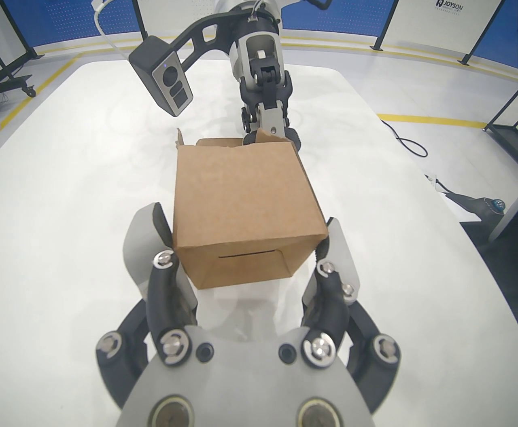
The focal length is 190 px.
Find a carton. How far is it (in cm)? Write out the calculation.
Pixel: (243, 201)
Opposite edges: (174, 219), (318, 203)
Span in the image = √((318 - 174)² + (219 - 203)²) = 145 px
Actual span ≈ 8.1 cm
Distance = focal length × actual span / span in the image = 190 × 8.1 / 145 = 10.6 cm
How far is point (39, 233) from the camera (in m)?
0.17
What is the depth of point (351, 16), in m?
2.16
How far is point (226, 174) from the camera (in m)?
0.12
